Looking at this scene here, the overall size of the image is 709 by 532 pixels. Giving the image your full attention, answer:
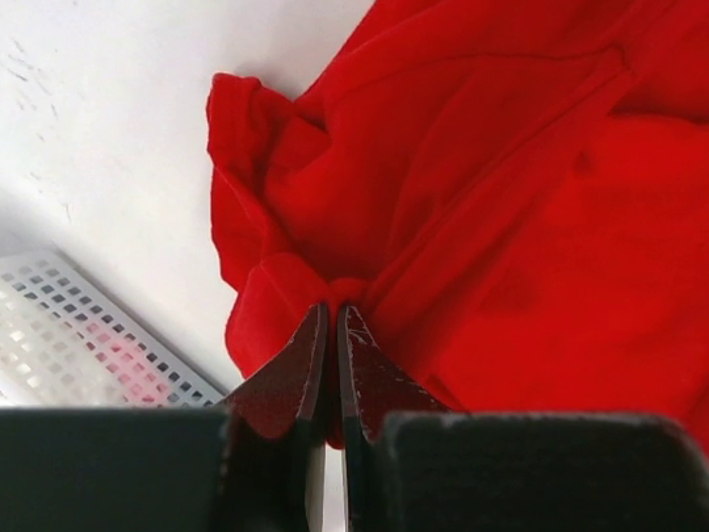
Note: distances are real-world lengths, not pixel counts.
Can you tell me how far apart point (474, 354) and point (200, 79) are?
0.188 m

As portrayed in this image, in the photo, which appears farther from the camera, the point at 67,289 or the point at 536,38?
the point at 67,289

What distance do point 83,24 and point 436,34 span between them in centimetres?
20.2

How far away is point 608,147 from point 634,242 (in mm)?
41

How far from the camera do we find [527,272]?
0.213 meters

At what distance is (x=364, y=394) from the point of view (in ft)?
0.271

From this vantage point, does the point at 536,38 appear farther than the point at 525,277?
No

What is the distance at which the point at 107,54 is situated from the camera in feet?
0.883

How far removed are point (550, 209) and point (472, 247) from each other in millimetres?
47

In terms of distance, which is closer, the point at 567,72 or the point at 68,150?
the point at 567,72

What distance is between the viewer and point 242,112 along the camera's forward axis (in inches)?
8.67

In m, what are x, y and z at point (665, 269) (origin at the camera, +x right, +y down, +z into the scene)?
(0.118, 0.001, 0.198)

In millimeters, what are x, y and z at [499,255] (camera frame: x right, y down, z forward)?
(51, -4, 183)

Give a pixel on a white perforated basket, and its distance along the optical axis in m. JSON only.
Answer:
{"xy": [40, 325], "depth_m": 0.323}

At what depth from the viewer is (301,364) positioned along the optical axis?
0.320 ft

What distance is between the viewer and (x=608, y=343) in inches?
8.51

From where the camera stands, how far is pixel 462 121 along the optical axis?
18.3cm

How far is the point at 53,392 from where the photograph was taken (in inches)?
11.62
